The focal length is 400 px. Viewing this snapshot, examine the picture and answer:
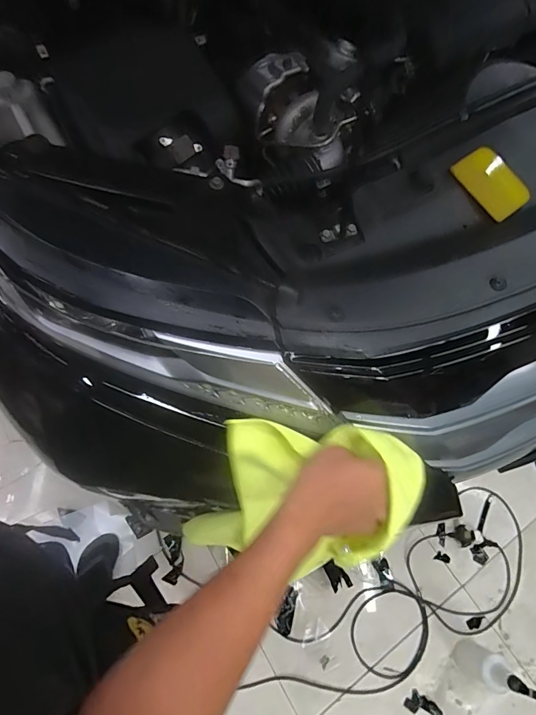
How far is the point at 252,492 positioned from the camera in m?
0.478

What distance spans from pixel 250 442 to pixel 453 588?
1147mm

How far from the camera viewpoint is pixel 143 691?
27.4 centimetres

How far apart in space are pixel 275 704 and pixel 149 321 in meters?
1.214

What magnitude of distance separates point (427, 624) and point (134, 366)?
124.5cm

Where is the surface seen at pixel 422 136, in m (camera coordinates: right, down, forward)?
(0.219, -0.315, 0.552)

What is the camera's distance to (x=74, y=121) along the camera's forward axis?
0.580 metres

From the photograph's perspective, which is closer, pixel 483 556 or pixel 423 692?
pixel 423 692

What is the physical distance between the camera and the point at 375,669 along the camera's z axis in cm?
114.6

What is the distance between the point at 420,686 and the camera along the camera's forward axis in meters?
1.125

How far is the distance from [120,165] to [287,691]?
52.86 inches

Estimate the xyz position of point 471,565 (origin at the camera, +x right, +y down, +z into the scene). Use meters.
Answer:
(0.637, 0.650, 1.246)

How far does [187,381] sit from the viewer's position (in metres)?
0.456

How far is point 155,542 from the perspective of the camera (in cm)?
128.4

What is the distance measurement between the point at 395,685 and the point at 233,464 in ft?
3.644

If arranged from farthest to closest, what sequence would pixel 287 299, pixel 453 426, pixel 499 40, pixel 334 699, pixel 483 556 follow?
pixel 483 556, pixel 334 699, pixel 499 40, pixel 453 426, pixel 287 299

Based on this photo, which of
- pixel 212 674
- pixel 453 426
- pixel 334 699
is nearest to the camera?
pixel 212 674

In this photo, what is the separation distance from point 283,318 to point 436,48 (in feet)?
1.975

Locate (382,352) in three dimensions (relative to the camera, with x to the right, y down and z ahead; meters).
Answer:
(0.122, -0.006, 0.421)

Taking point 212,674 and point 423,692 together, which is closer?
point 212,674

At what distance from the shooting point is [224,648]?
29.9cm

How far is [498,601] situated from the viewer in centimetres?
121.2

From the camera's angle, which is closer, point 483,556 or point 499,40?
point 499,40
